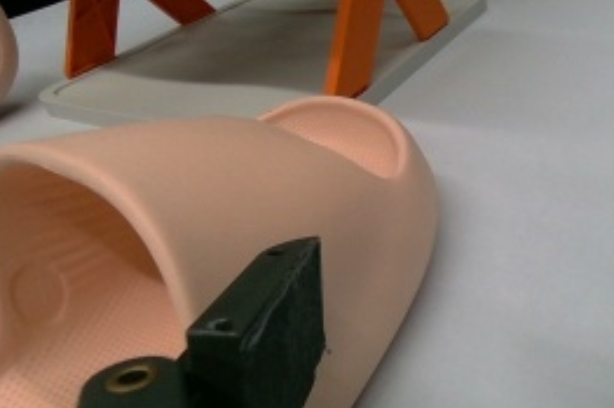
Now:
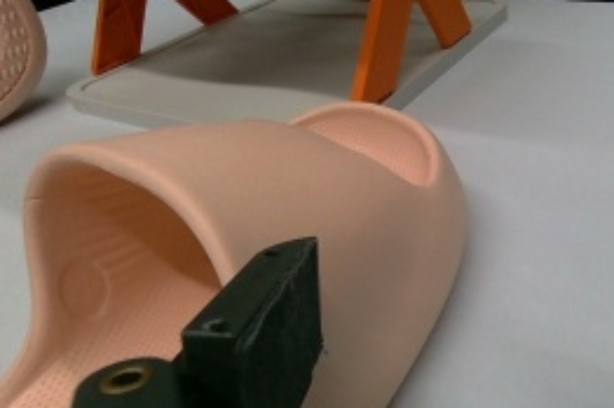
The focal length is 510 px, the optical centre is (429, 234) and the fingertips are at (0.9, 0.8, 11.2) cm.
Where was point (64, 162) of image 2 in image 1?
[7, 163]
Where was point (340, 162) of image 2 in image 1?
[304, 157]
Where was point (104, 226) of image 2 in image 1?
[59, 228]
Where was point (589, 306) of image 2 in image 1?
[564, 295]
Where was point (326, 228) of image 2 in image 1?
[289, 225]
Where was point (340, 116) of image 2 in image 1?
[310, 110]
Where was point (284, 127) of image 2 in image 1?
[247, 123]
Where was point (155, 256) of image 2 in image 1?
[117, 258]
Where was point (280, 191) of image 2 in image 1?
[231, 186]
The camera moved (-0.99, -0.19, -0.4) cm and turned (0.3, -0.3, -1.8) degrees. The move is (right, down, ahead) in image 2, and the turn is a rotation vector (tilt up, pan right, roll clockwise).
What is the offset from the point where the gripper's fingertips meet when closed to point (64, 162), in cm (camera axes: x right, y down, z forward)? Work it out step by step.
Same point in image 1: (7, 163)
Lens distortion: small
Corrected for the turn = (7, 163) rotated by (-0.3, 0.3, 1.8) degrees = (14, 153)
Shift in x = 14 - 64 = -50 px
Pixels from centre = 14 - 429 = -415 px
Depth = (focal length * move right - pixels from centre * move ahead) / shift = (510 * (-0.99) - (-415) * (-0.4)) / (-50) = (-504.9 - 166) / (-50) = -670.9 / (-50) = 13.4 cm
Right of the camera = (x - centre x) * depth / focal length = (64 - 429) * 13.4 / 510 = -9.6 cm
Down from the camera = (y - centre y) * depth / focal length = (162 - 234) * 13.4 / 510 = -1.9 cm
From the fingertips = (right, down, depth) - fingertips = (-9.6, -1.9, 13.4) - (0.9, 0.8, 11.2) = (-10.5, -2.7, 2.2) cm
Is that point where the fingertips would close? no
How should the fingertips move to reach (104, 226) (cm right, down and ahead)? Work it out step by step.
Same point in image 1: (59, 228)
Lens distortion: small
Corrected for the turn = (59, 228) rotated by (-0.3, 0.3, 1.8) degrees = (63, 219)
Shift in x = 63 - 104 = -41 px
Pixels from centre = 63 - 429 = -366 px
Depth = (focal length * move right - pixels from centre * move ahead) / shift = (510 * (-0.99) - (-366) * (-0.4)) / (-41) = (-504.9 - 146.4) / (-41) = -651.3 / (-41) = 15.9 cm
Right of the camera = (x - centre x) * depth / focal length = (104 - 429) * 15.9 / 510 = -10.1 cm
Down from the camera = (y - centre y) * depth / focal length = (226 - 234) * 15.9 / 510 = -0.2 cm
From the fingertips = (right, down, depth) - fingertips = (-10.1, -0.2, 15.9) - (0.9, 0.8, 11.2) = (-11.0, -1.0, 4.7) cm
Is that point where the fingertips would close? no
